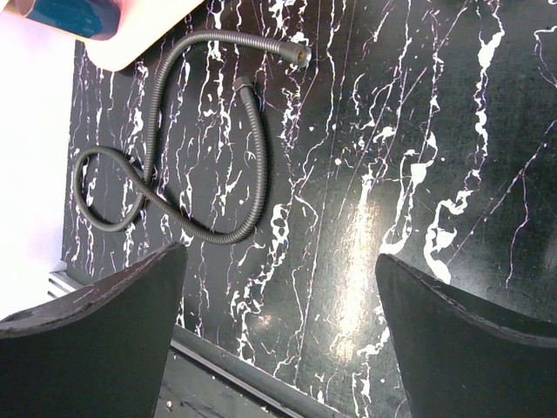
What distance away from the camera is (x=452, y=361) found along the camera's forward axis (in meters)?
0.081

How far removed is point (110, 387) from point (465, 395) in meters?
0.087

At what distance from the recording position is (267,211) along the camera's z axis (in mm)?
401

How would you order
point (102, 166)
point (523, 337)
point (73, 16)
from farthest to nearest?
point (102, 166) > point (73, 16) > point (523, 337)

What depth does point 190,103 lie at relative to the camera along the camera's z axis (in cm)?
47.4

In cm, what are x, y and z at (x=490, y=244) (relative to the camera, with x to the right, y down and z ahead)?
(16.9, 2.5, 27.4)

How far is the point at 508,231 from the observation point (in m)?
0.266

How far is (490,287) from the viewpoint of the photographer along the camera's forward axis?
0.274 meters

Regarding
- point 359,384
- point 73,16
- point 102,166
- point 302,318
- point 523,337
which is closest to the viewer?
point 523,337

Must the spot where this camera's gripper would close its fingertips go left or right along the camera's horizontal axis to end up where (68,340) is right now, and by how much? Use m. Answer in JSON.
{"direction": "left", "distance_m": 0.044}

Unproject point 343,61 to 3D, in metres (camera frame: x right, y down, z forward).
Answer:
(0.062, -0.153, 0.344)

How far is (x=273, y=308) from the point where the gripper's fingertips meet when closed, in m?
0.266

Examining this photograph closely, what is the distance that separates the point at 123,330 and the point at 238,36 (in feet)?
1.308

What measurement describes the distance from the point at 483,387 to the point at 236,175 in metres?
0.381

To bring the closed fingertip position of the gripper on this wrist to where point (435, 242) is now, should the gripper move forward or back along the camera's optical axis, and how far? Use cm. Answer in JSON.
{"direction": "forward", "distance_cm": 14.8}

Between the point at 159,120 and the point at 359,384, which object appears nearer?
the point at 359,384

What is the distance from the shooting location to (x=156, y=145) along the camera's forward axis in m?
0.519

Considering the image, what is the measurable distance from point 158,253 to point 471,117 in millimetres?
268

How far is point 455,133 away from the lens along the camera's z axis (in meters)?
0.287

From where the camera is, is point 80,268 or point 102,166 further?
point 80,268

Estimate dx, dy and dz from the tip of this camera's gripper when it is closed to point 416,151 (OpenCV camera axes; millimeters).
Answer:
(123, -75, 156)

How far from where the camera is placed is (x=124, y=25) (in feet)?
1.690

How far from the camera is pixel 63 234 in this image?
2.301 ft

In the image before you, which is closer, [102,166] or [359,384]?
[359,384]

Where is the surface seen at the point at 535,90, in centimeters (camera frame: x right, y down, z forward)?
(19.2, -9.3, 25.5)

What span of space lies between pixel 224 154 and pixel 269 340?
237 millimetres

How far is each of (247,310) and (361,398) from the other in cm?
16.1
